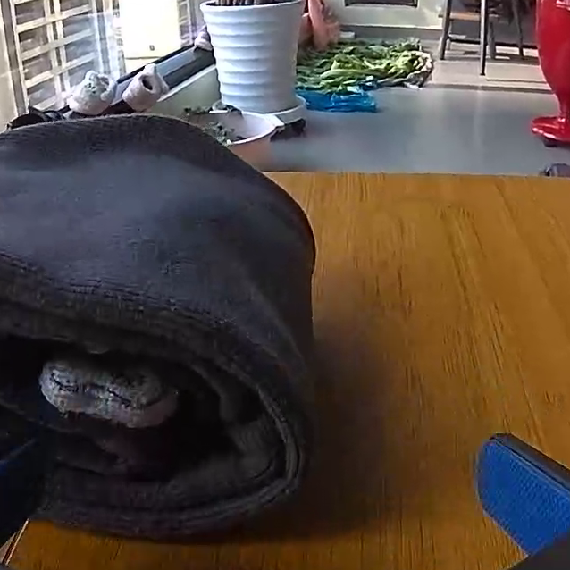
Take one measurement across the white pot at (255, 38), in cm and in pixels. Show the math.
True span ~ 24.5 cm
Edge pixels: (214, 58), (296, 56)
Span in the image = sqrt((296 - 214)**2 + (58 - 56)**2) = 82 px
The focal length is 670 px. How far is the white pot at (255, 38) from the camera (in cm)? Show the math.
Depth = focal length * true span / span in the image = 670 * 24.5 / 82 = 200.2 cm
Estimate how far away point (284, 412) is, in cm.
13.6
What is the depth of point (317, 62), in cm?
279.7
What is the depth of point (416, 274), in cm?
28.7
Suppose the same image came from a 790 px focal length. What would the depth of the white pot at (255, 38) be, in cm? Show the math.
Depth = focal length * true span / span in the image = 790 * 24.5 / 82 = 236.0 cm
